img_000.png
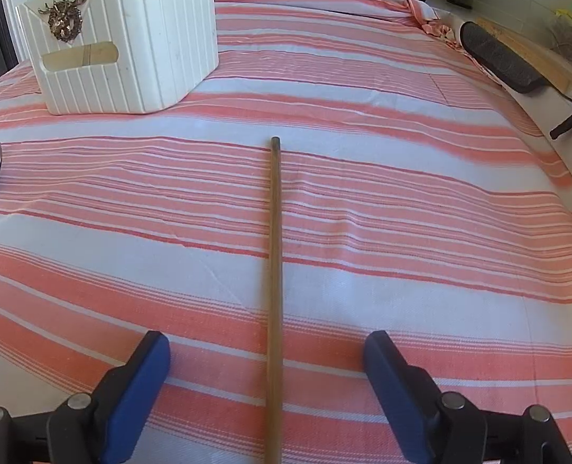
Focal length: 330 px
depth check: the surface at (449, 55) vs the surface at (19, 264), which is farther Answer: It's the surface at (449, 55).
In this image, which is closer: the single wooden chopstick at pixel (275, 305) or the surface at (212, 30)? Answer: Going with the single wooden chopstick at pixel (275, 305).
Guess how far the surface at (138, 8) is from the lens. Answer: 6.6in, roughly.
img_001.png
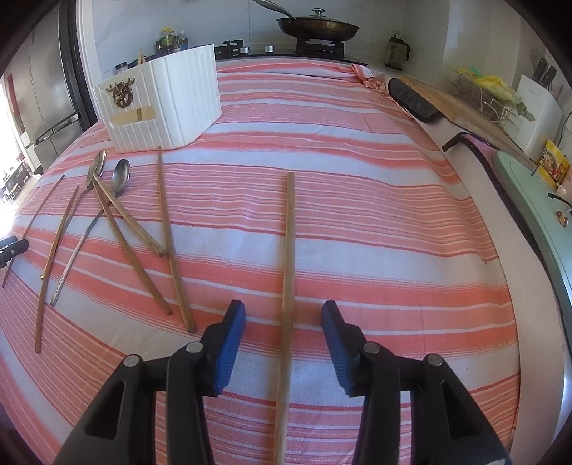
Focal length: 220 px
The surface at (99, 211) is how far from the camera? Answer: 6.9in or so.
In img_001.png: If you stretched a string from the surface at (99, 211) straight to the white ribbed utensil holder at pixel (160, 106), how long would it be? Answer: roughly 5.4in
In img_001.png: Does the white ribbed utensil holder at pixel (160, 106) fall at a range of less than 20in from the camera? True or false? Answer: true
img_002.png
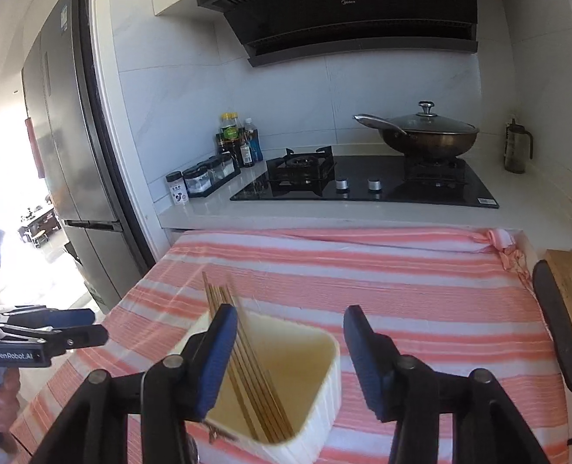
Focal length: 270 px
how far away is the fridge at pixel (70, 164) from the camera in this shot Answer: Around 33.6in.
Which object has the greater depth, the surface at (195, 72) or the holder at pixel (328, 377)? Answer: The surface at (195, 72) is the farther one.
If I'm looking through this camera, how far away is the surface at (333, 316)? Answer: Somewhere near 16.4in.
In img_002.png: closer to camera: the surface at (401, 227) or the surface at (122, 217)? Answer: The surface at (401, 227), by the look of it.
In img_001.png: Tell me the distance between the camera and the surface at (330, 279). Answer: 5.4in or so.
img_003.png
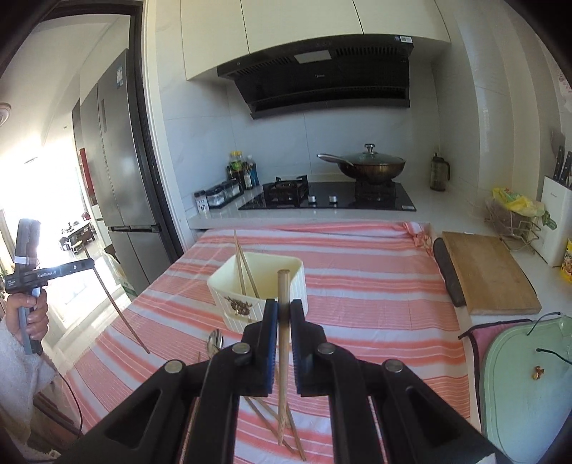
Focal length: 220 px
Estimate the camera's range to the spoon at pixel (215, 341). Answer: The depth is 15.9in.
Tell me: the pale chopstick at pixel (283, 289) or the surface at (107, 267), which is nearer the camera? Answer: Pretty sure it's the pale chopstick at pixel (283, 289).
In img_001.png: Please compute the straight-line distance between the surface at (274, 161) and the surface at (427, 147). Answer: Best guess: 9.3in.
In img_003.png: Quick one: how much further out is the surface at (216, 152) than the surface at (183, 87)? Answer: The surface at (216, 152) is farther by 13.4in.
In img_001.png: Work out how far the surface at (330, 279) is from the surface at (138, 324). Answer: Around 5.2in.
